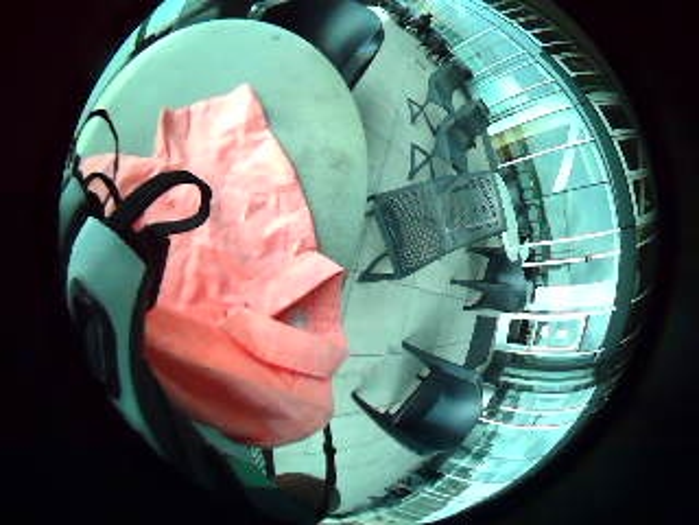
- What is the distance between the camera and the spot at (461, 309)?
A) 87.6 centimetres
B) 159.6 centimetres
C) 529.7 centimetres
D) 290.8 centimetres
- B
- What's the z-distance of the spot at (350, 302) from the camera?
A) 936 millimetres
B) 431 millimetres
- A
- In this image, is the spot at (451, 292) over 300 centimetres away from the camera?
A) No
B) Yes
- A
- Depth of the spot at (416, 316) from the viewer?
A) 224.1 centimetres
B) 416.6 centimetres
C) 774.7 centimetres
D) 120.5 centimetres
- D
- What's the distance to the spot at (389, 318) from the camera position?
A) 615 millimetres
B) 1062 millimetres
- B
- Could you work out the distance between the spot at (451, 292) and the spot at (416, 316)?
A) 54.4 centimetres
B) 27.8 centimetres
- A
